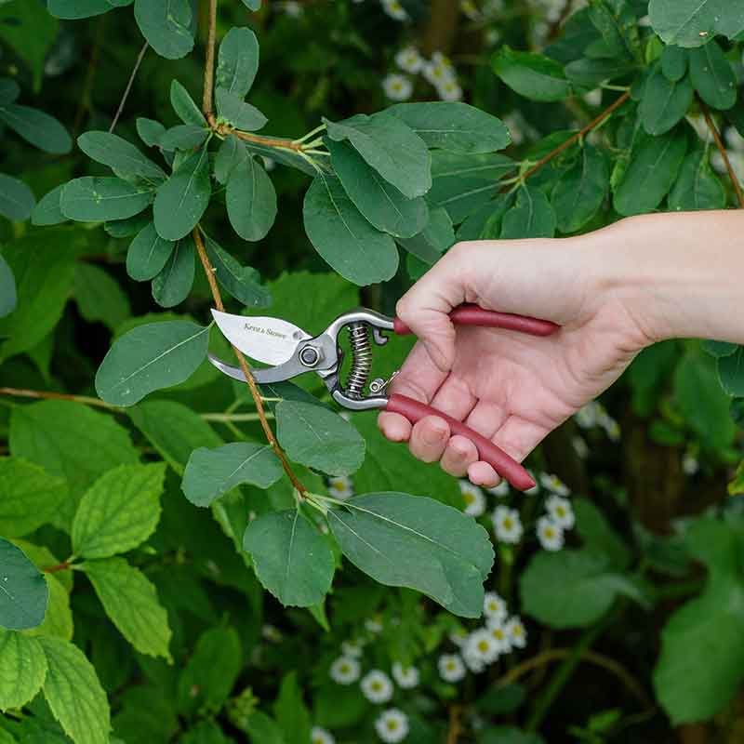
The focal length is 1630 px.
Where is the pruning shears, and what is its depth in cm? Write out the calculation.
Location: (357, 383)
Edge pixels: (220, 330), (530, 475)
Span in the image = √((530 - 220)² + (475 - 330)²) = 342 px
Physical span ≈ 18.5 cm
Distance = focal length × physical span / span in the image = 1630 × 18.5 / 342 = 88.2 cm
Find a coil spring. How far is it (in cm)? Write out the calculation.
Location: (359, 359)
Edge pixels: (356, 397), (361, 323)
Span in the image = √((361 - 356)² + (397 - 323)²) = 74 px
Physical span ≈ 4.1 cm
Distance = focal length × physical span / span in the image = 1630 × 4.1 / 74 = 90.3 cm
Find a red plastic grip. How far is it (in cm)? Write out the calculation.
Location: (490, 322)
Edge pixels: (395, 318), (559, 325)
Span in the image = √((559 - 395)² + (325 - 318)²) = 164 px
Physical span ≈ 9.0 cm
Distance = focal length × physical span / span in the image = 1630 × 9.0 / 164 = 89.5 cm
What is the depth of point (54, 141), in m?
0.957
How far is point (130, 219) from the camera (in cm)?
84.2
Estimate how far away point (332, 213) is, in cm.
79.9
